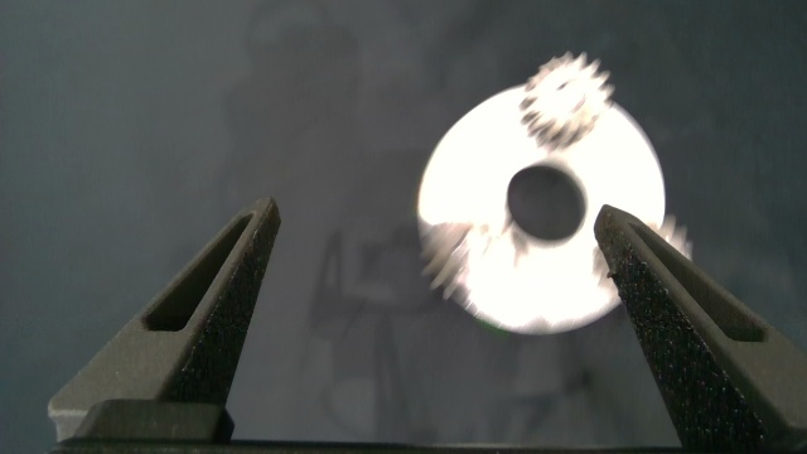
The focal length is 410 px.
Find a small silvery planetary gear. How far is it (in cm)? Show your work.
Pixel: (568, 92)
Opposite edges: (538, 72), (592, 125)
Apparent size = √((592 − 538)² + (125 − 72)²) = 76 px
Real size ≈ 4.3 cm
Depth = focal length × real size / apparent size = 410 × 4.3 / 76 = 23.2 cm
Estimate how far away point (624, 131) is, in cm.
23.2
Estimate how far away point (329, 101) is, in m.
0.23
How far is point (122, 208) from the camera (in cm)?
23.2
